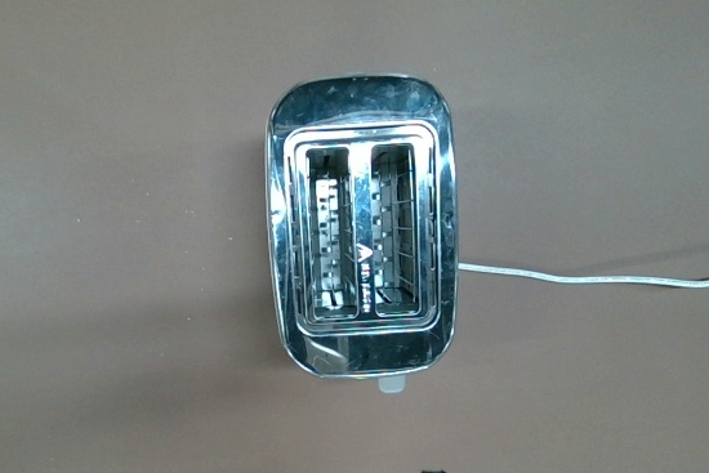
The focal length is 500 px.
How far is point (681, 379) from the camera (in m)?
0.60
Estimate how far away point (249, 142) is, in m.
0.57
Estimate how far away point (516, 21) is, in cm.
54.4
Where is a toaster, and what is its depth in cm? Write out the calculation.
Position in the image: (361, 227)
Edges: (355, 76), (369, 377)
Size in the image = sqrt((369 - 355)**2 + (377 - 76)**2) = 301 px
Real size ~ 24.3 cm
Depth = focal length * real size / size in the image = 500 * 24.3 / 301 = 40.4 cm
